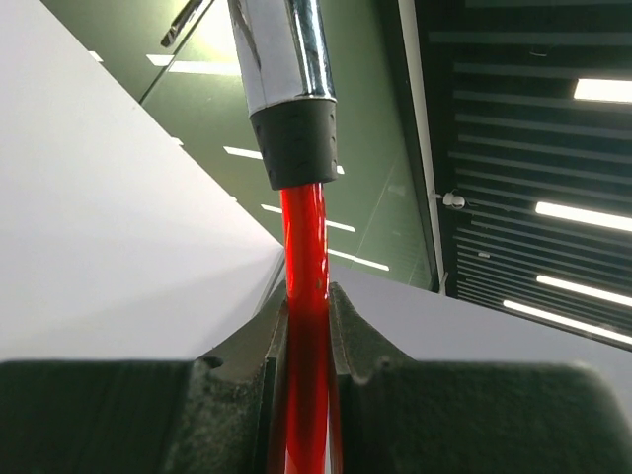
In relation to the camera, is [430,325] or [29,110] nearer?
[29,110]

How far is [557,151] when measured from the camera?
1.840 meters

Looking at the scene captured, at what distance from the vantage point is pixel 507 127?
1.842m

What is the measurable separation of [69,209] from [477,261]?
2.925 m

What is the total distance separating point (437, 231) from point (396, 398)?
9.110 feet

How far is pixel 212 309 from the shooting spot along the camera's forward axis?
0.781 metres

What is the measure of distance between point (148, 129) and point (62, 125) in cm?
12.8

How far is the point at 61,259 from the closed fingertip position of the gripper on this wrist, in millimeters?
468

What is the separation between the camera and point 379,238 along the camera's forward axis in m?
2.105

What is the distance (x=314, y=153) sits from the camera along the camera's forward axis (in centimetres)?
10.2

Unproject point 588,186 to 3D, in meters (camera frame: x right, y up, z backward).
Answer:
(1.375, 0.286, -1.938)

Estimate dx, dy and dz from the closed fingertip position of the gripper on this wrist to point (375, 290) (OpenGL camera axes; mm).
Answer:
(130, -88, -700)

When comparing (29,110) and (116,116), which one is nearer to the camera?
(29,110)

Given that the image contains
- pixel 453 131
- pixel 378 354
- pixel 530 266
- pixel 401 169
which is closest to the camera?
pixel 378 354

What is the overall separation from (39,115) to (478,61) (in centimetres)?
170.2

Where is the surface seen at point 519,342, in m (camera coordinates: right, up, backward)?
(0.377, -0.187, -0.713)

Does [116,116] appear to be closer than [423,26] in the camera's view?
Yes

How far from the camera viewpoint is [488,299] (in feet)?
11.037

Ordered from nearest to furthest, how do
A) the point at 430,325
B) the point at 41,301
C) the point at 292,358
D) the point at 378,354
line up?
1. the point at 378,354
2. the point at 292,358
3. the point at 41,301
4. the point at 430,325

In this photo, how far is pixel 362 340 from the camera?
0.090 metres

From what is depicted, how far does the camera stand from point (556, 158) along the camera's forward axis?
6.151 feet

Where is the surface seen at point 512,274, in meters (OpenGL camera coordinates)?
(1.474, -0.242, -2.909)

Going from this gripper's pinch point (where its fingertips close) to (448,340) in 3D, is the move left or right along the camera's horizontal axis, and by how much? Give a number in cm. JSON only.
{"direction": "right", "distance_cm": 26.0}

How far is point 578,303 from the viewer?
2.869 metres

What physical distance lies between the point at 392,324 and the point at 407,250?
6.010 feet

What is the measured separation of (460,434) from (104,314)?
2.058 ft

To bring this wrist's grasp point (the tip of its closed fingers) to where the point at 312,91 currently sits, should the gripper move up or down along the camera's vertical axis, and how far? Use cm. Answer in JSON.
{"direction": "up", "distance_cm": 5.7}
